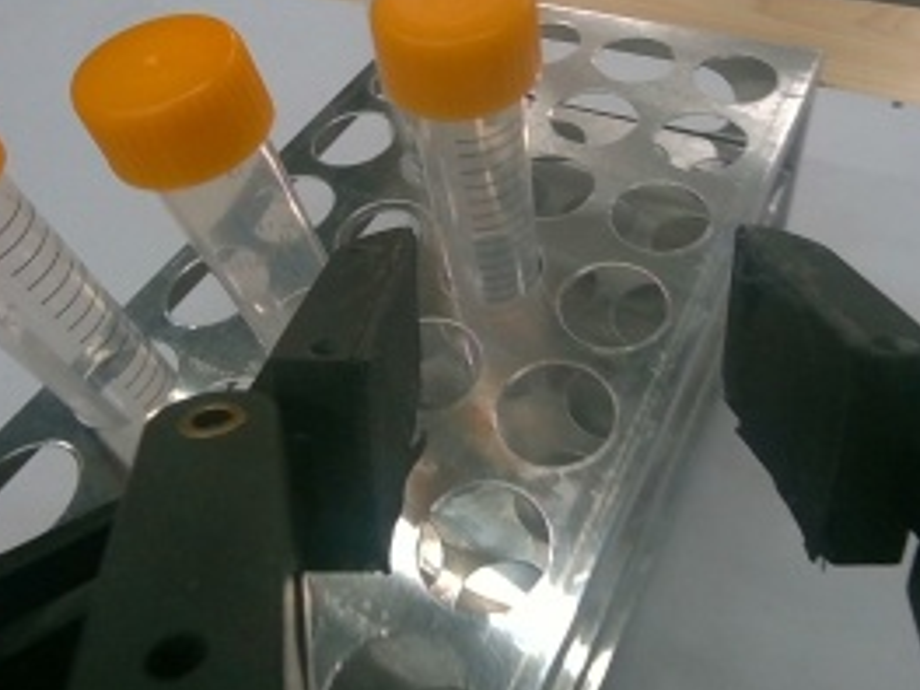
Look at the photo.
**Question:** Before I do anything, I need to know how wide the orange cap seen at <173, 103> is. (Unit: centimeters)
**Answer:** 1.9 centimeters

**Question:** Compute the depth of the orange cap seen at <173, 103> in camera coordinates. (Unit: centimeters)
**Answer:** 8.4 centimeters

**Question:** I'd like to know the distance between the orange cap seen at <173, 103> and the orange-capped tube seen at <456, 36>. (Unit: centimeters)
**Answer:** 3.4 centimeters

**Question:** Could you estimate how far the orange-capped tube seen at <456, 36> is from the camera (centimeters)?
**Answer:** 9.3 centimeters

